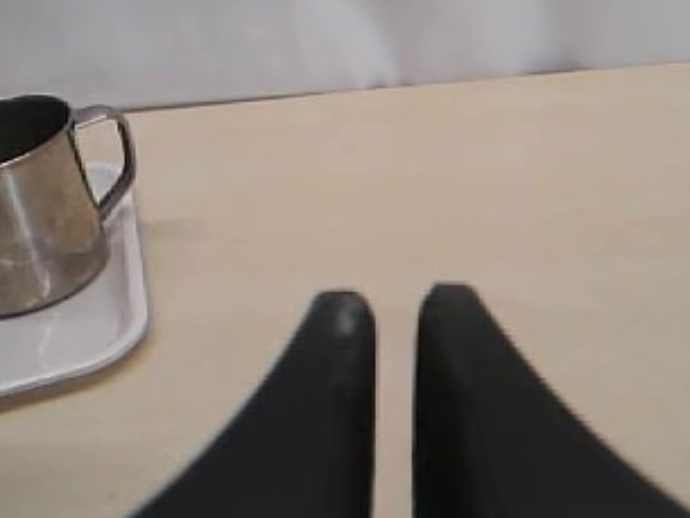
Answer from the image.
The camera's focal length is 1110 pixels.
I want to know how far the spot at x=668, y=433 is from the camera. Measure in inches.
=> approximately 17.2 inches
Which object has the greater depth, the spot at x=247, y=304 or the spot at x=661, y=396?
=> the spot at x=247, y=304
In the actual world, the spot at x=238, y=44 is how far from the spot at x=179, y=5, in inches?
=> approximately 1.9 inches
